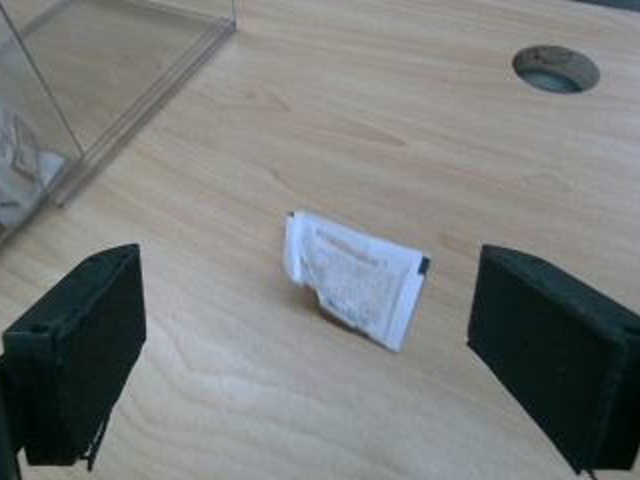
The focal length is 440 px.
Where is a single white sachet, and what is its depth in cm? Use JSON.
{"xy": [355, 277], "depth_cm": 19.0}
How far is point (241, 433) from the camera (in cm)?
16.4
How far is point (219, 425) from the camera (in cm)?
16.6
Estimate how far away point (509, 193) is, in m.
0.217
